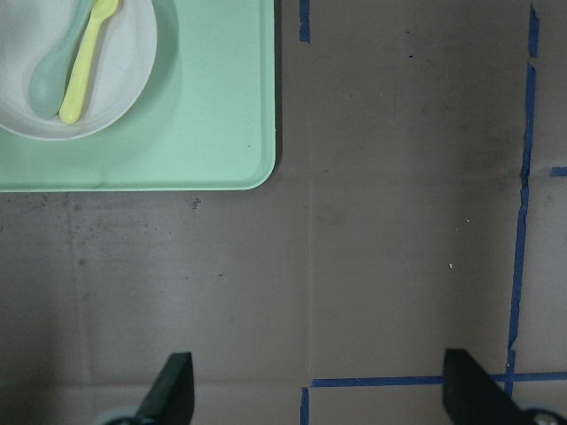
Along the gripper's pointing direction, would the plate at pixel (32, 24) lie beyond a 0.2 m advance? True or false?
True
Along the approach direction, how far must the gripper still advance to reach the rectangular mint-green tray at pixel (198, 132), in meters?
~0.279 m
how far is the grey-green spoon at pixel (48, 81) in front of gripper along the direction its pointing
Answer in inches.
~10.5 in
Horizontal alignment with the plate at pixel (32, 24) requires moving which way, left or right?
Left
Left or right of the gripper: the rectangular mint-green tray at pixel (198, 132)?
Left
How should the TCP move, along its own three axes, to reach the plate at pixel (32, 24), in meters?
0.263 m left, 0.216 m up and 0.270 m forward
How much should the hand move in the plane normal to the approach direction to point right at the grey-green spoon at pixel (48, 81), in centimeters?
24.9 cm left and 16.0 cm up
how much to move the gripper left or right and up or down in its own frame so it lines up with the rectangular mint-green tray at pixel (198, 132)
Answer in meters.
0.103 m left and 0.110 m up
